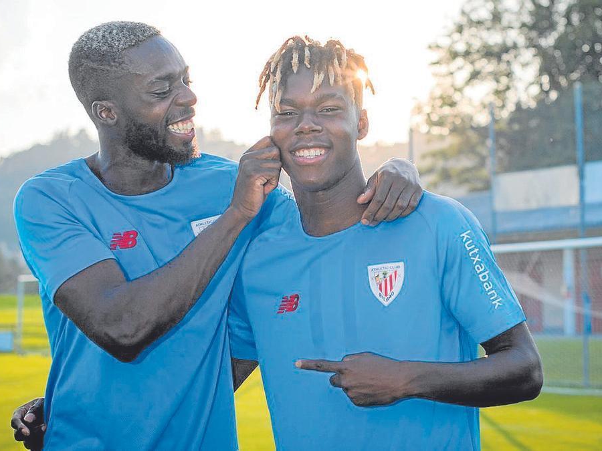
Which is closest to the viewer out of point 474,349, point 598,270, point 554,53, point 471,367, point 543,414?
point 471,367

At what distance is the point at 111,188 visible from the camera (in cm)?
271

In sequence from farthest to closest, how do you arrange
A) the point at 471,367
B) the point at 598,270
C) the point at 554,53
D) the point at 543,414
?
the point at 554,53
the point at 598,270
the point at 543,414
the point at 471,367

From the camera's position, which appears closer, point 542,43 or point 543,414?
point 543,414

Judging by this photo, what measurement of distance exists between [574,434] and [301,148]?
25.4 ft

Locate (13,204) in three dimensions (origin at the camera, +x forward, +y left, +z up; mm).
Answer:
(2649, 912, 68)

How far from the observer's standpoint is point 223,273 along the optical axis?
103 inches

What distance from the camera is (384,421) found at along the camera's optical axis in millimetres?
2234

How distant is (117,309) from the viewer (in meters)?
2.28

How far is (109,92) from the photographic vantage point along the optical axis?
273cm

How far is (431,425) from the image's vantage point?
2233mm

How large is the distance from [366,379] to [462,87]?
31997 mm

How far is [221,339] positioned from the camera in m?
2.67

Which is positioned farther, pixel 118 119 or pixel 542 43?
pixel 542 43

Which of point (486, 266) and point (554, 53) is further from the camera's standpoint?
point (554, 53)

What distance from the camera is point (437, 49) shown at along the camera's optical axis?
110 feet

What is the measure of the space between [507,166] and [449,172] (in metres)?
6.74

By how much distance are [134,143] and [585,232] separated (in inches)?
500

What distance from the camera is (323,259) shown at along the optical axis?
7.89 feet

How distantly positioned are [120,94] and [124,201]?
0.35 m

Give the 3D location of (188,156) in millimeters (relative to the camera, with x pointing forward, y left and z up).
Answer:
(2771, 374, 232)

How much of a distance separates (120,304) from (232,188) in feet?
2.25

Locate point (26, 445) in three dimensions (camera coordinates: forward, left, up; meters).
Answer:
(2.65, 0.87, -0.70)
